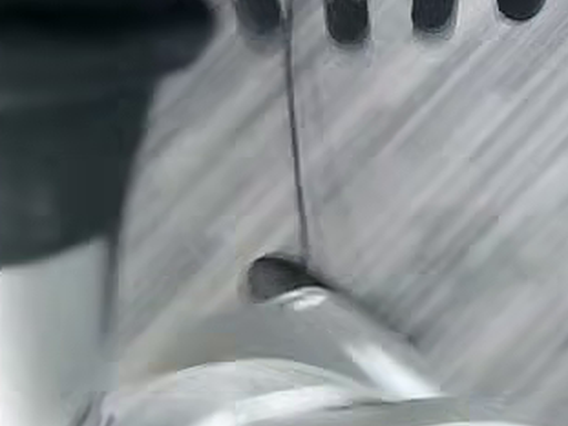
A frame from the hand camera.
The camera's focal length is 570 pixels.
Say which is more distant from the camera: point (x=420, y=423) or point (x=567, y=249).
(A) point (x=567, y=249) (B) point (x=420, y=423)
A
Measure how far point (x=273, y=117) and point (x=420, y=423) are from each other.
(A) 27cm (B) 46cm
B
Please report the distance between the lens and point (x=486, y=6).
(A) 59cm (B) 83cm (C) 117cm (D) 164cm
A
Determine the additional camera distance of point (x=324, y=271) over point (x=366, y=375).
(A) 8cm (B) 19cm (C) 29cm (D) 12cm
C
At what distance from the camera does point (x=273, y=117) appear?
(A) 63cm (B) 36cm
A
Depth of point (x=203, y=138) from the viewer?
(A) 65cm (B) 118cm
A
